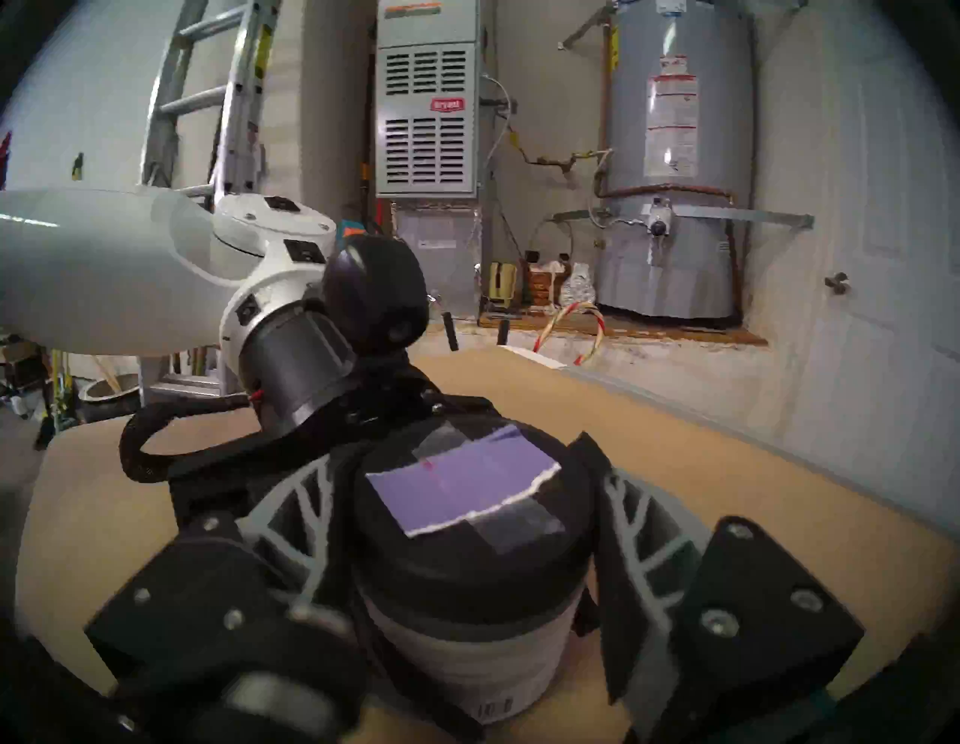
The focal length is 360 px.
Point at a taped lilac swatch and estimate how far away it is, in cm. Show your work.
Pixel: (463, 482)
Opposite edges: (387, 508), (546, 453)
Size in pixels = √((546 - 387)² + (508 - 453)²) = 168 px
True size ≈ 4.7 cm
Distance from the camera = focal length · true size / size in pixels = 360 · 4.7 / 168 = 10.1 cm
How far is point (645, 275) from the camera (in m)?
1.343
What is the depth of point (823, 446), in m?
0.989
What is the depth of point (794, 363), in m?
1.146
